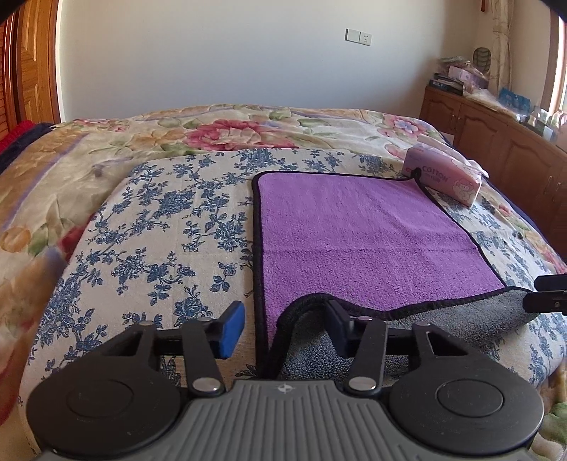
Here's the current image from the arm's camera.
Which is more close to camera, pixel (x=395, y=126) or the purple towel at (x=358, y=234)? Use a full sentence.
Of pixel (x=395, y=126) and the purple towel at (x=358, y=234), nearest the camera position is the purple towel at (x=358, y=234).
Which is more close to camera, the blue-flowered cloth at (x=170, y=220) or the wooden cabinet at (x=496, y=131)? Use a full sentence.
Of the blue-flowered cloth at (x=170, y=220) and the wooden cabinet at (x=496, y=131), nearest the camera position is the blue-flowered cloth.
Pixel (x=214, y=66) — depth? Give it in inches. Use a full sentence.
Pixel (x=214, y=66) sits 49.5 inches from the camera.
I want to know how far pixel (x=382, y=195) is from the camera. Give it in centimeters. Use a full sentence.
Relative to the camera, pixel (x=382, y=195) sits at a depth of 37.7 centimeters.
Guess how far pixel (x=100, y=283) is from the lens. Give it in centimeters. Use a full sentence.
The estimated depth of pixel (x=100, y=283) from the camera is 19.8 centimeters.
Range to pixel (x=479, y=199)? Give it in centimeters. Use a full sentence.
From where the picture was taken, pixel (x=479, y=199) is about 44.2 centimeters away.
